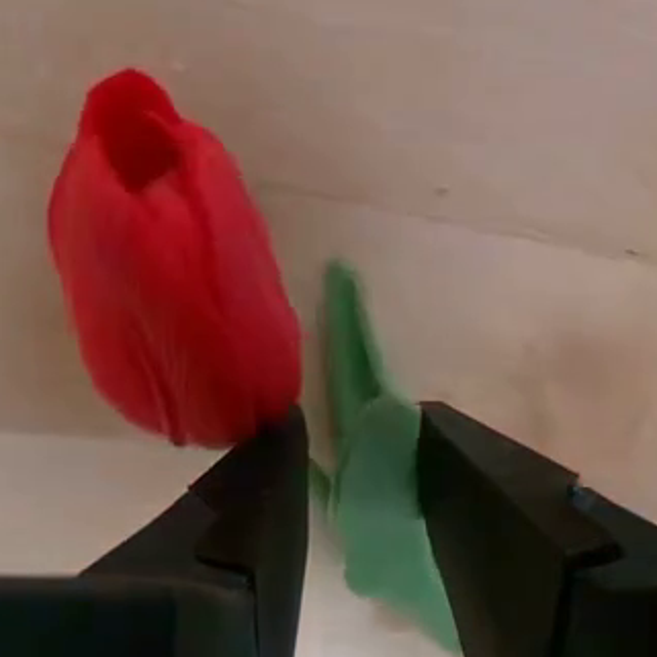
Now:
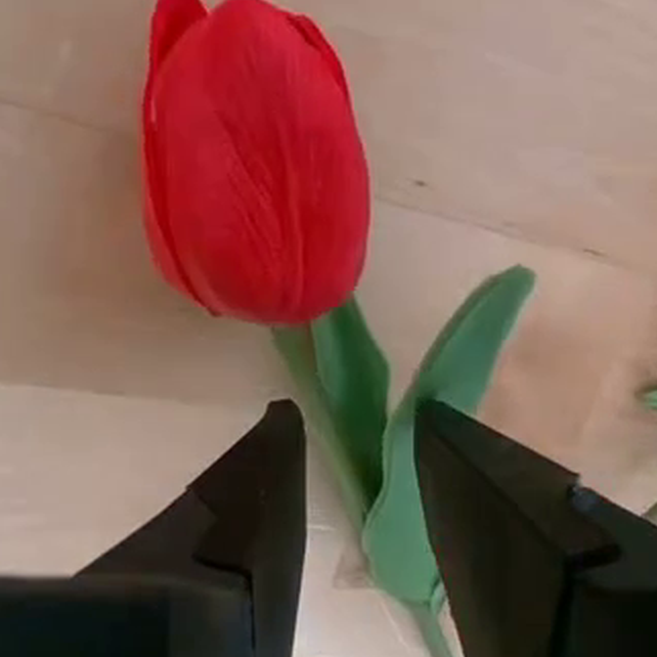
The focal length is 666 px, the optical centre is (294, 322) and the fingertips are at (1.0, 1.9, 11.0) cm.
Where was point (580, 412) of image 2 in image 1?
[630, 428]
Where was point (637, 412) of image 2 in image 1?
out of view
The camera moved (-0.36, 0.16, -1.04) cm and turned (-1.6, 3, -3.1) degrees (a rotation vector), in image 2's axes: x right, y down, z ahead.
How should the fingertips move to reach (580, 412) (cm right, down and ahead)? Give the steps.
Same point in image 1: (630, 428)
Lens distortion: small, but the point shifts too little to triangulate reliably
Depth ≈ 17.1 cm
Right of the camera = (x - centre x) · depth / focal length = (580 - 294) · 17.1 / 666 = 7.3 cm
Down from the camera = (y - centre y) · depth / focal length = (412 - 322) · 17.1 / 666 = 2.3 cm
Offset = (right, down, depth) - fingertips = (7.3, 2.3, 17.1) - (1.0, 1.9, 11.0) = (6.3, 0.4, 6.1) cm
If I closed now, would that point be between the fingertips? no
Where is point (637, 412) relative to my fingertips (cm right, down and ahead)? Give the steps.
Same point in image 1: out of view, so can't triangulate
Depth ≈ 17.8 cm
Right of the camera = (x - centre x) · depth / focal length = (637 - 294) · 17.8 / 666 = 9.2 cm
Down from the camera = (y - centre y) · depth / focal length = (412 - 322) · 17.8 / 666 = 2.4 cm
Offset = (right, down, depth) - fingertips = (9.2, 2.4, 17.8) - (1.0, 1.9, 11.0) = (8.2, 0.5, 6.8) cm
If I closed now, would that point be between the fingertips? no
